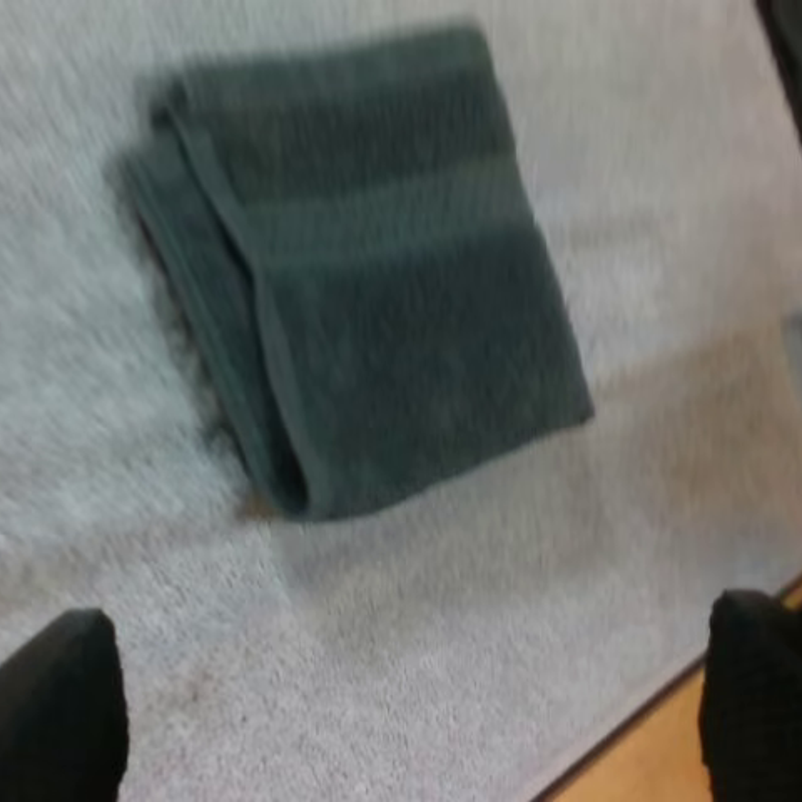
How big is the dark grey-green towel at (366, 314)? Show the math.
True size ≈ 15.4 cm
Opposite edges: (290, 57), (418, 489)
Size in the image = sqrt((418 - 290)^2 + (489 - 57)^2) = 451 px
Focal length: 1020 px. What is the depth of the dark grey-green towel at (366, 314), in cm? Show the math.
Depth = focal length * true size / size in the image = 1020 * 15.4 / 451 = 34.8 cm
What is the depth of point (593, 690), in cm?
39.6
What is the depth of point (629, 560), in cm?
42.4
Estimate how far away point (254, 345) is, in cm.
31.2
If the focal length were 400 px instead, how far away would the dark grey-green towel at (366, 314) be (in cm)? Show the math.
Depth = focal length * true size / size in the image = 400 * 15.4 / 451 = 13.7 cm
